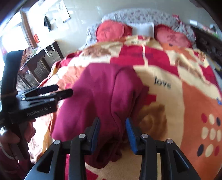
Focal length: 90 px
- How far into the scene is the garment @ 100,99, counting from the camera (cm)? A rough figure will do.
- ~17 cm.
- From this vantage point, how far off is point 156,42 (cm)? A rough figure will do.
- ~44 cm.
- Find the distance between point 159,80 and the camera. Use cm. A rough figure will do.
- ~22 cm.
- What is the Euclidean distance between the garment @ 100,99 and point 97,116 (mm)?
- ~37 mm.
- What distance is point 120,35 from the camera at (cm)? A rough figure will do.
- ~59 cm.
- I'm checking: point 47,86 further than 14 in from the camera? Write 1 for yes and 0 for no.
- 0
